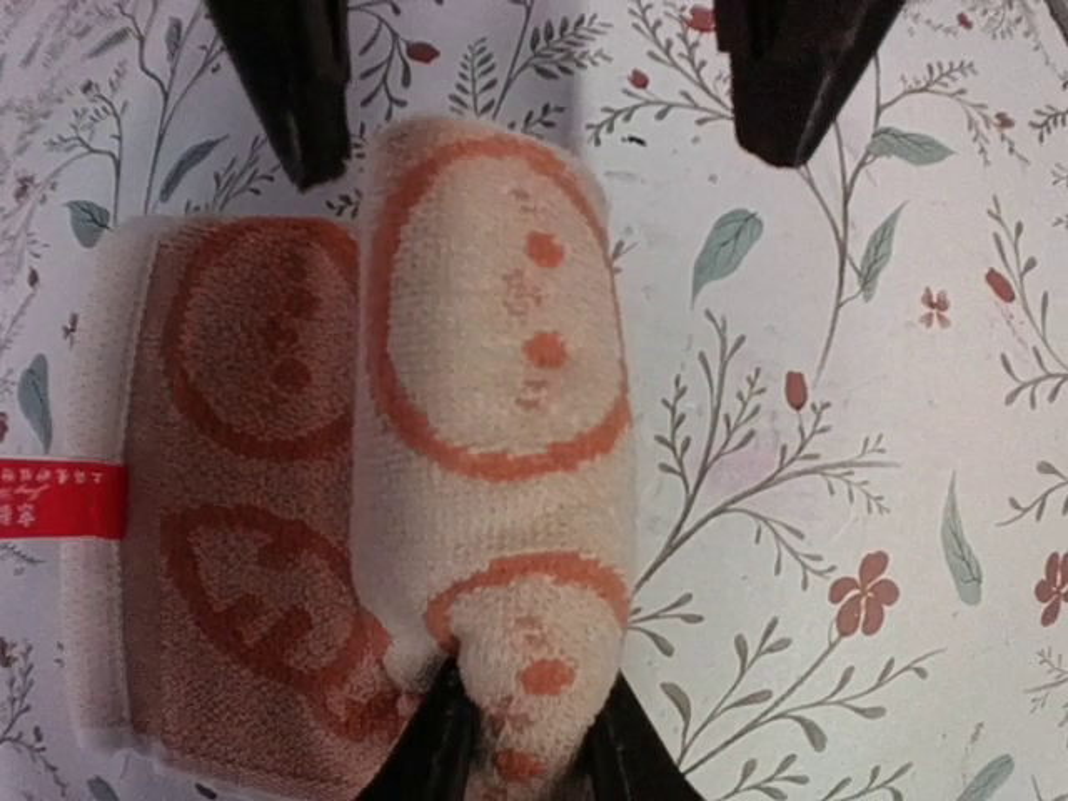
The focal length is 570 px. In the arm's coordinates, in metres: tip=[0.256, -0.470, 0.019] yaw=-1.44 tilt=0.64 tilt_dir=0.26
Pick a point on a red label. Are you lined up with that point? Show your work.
Red label: at (94, 501)
Going straight down, the gripper lands at: (531, 680)
Gap right in the image: about -0.105 m
Gap up in the image: about 0.028 m
Image right, in the arm's axes = (cos(yaw), sin(yaw)) = (cos(-1.44), sin(-1.44)) = (0.130, -0.991)
Image up, in the arm's axes = (-sin(yaw), cos(yaw)) = (0.991, 0.130)
Move = gap right * image right + gap up * image up = -0.105 * (0.130, -0.991) + 0.028 * (0.991, 0.130) = (0.014, 0.108) m
Goal = tip + move = (0.256, -0.470) + (0.014, 0.108) = (0.270, -0.362) m
Length of the move = sqrt(0.014^2 + 0.108^2) = 0.109 m
Lined up (within 0.02 m)? 0.109 >= 0.02, so no
